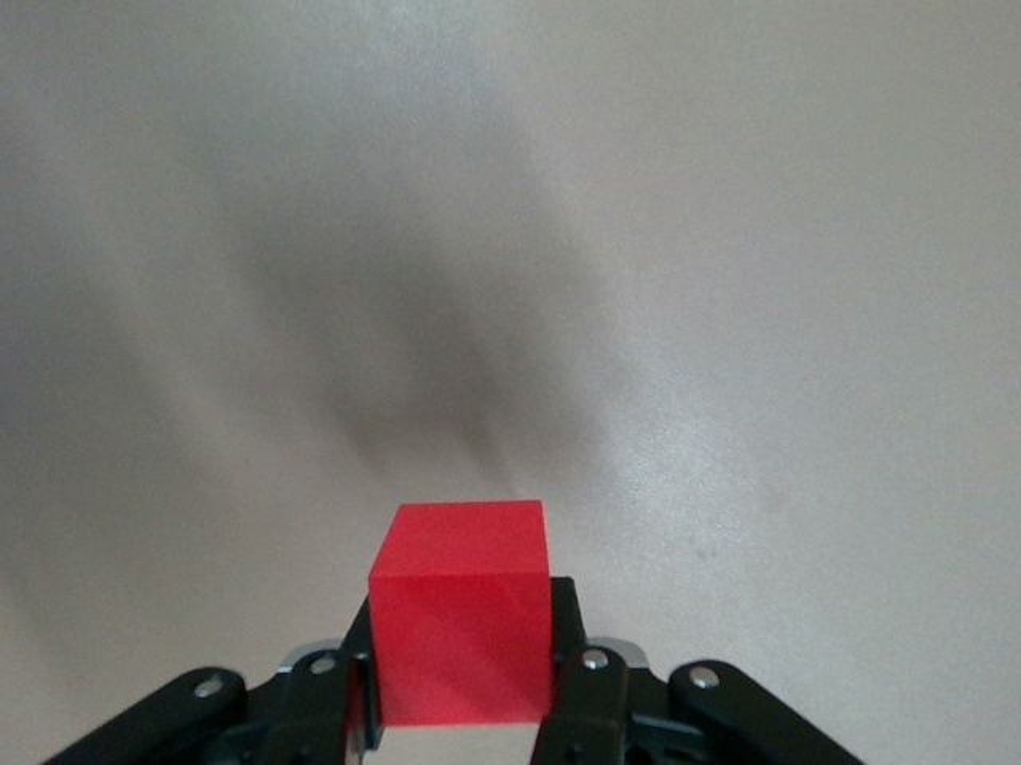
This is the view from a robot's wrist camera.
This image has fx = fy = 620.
teleop here, will the bright red matte cube fit between the pads at 1cm open?
=> No.
